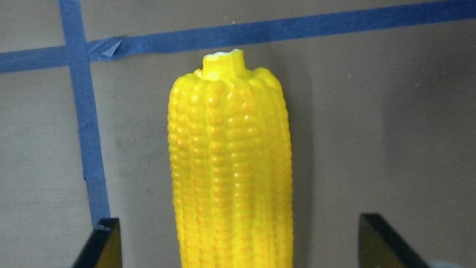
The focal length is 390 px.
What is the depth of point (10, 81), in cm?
18.9
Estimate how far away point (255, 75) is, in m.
0.156
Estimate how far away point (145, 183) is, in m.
0.194
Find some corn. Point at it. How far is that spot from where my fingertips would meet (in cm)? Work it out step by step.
Where the fingertips would meet: at (237, 225), depth ≈ 16.0 cm
Corn: at (229, 139), depth ≈ 14.4 cm
Ahead = object depth - fingertip depth = 14.4 - 16.0 = -1.6 cm
Right of the fingertips ≈ -0.4 cm
Down from the fingertips ≈ -3.7 cm
Straight-line distance = √(ahead² + right² + down²) = √((-1.6)² + (-0.4)² + (-3.7)²) = 4.1 cm
